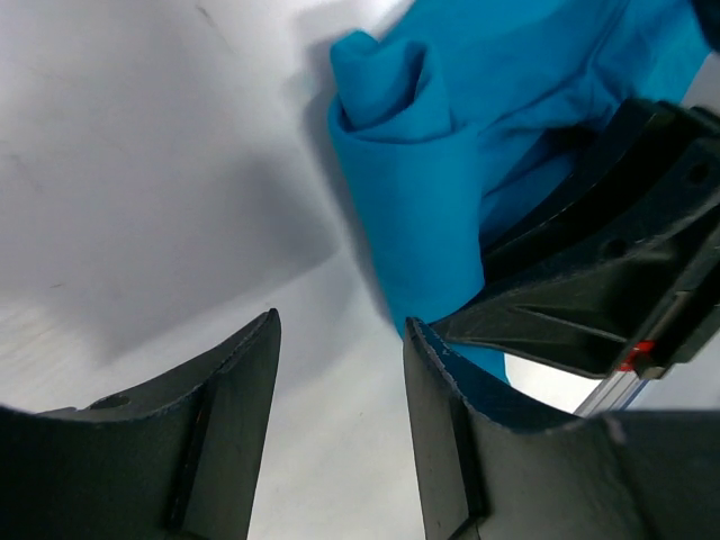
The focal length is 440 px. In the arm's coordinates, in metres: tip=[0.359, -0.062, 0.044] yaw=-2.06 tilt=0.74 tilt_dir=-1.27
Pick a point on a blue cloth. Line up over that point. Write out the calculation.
Blue cloth: at (478, 92)
Going straight down, the gripper lands at: (297, 289)
Gap right in the picture: about 0.084 m
Gap up in the picture: about 0.074 m
Picture right, in the arm's axes = (cos(yaw), sin(yaw)) = (cos(-2.06), sin(-2.06)) = (-0.470, -0.883)
Picture up, in the arm's axes = (-sin(yaw), cos(yaw)) = (0.883, -0.470)
Move = gap right * picture right + gap up * picture up = 0.084 * (-0.470, -0.883) + 0.074 * (0.883, -0.470) = (0.026, -0.109) m
Target = tip + move = (0.359, -0.062) + (0.026, -0.109) = (0.385, -0.171) m
Length of the move = sqrt(0.026^2 + (-0.109)^2) = 0.112 m
Lined up before the move (within 0.02 m)? 0.112 >= 0.02, so no
